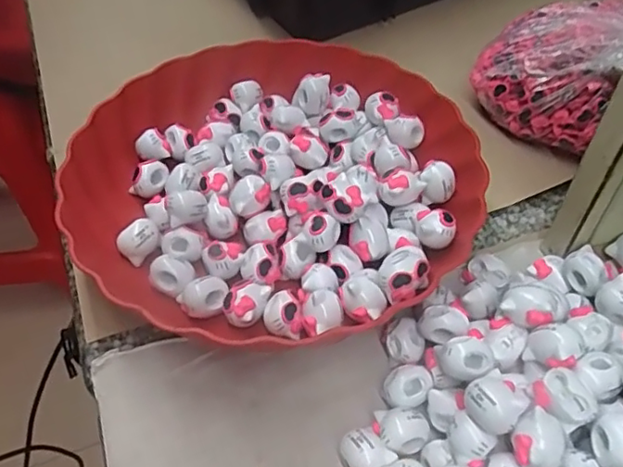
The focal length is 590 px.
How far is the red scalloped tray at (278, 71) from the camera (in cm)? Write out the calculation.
Endpoints: (57, 188), (488, 188)
Real span ≈ 27.2 cm
Span in pixels = 488 - 57 = 431 px
Distance = focal length × real span / span in pixels = 590 × 27.2 / 431 = 37.2 cm
